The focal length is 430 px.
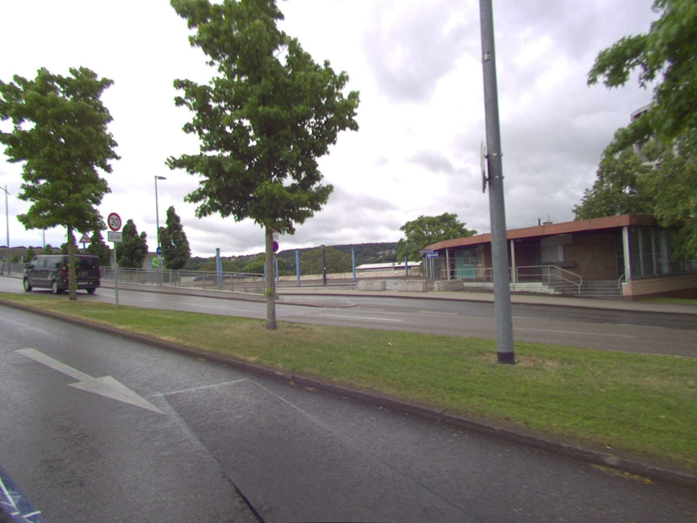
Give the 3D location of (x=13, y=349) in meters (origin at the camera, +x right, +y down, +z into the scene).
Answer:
(-5.74, 1.46, 7.35)

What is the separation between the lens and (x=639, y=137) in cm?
587

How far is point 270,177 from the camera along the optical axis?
8.74 m

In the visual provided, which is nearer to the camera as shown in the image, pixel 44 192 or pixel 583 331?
pixel 583 331

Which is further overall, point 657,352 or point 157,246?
point 157,246

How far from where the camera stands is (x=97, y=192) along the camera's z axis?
1405 cm

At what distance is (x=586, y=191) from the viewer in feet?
110

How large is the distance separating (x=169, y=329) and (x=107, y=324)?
1.90 m

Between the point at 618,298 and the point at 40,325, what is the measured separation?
22258 millimetres

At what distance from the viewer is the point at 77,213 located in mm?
14247

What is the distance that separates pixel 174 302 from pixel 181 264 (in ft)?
30.7

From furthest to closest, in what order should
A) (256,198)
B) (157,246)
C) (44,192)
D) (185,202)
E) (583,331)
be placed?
(157,246)
(44,192)
(583,331)
(256,198)
(185,202)

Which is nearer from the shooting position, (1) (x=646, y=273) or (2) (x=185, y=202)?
(2) (x=185, y=202)

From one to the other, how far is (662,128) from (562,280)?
845 inches

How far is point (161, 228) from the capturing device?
27526mm

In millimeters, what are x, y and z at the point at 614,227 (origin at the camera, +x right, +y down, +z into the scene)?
(12390, -1553, 20497)

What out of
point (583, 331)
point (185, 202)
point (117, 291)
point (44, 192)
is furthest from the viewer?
point (117, 291)

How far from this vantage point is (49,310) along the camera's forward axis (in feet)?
40.6

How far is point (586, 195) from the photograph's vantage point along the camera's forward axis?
33.1m

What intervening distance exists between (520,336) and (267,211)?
6.71 metres

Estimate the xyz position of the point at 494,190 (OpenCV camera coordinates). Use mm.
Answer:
(2030, -965, 6099)

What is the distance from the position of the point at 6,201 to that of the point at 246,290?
1372 inches

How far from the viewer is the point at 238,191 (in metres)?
9.00
